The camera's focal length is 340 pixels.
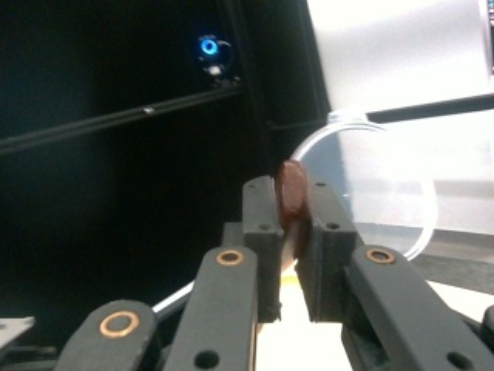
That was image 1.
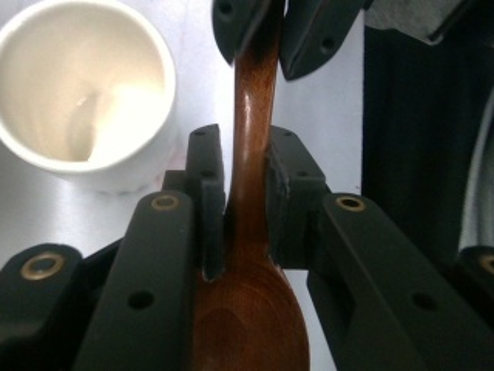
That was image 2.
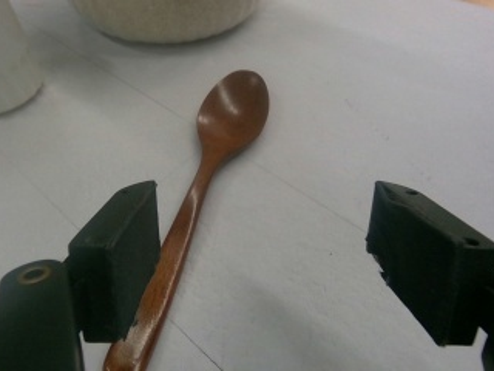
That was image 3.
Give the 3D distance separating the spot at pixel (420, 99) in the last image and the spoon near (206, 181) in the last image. 16.7cm
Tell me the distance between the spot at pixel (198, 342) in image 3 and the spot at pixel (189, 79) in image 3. 17.7cm
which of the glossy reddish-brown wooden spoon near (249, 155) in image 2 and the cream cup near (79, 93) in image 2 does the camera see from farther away the cream cup
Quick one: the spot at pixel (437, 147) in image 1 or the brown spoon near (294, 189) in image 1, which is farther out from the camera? the spot at pixel (437, 147) in image 1
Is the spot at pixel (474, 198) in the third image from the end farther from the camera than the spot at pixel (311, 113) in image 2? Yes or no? yes
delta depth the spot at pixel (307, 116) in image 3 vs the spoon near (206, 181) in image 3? 4.7cm
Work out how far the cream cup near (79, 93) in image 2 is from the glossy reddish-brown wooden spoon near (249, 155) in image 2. 11.2cm
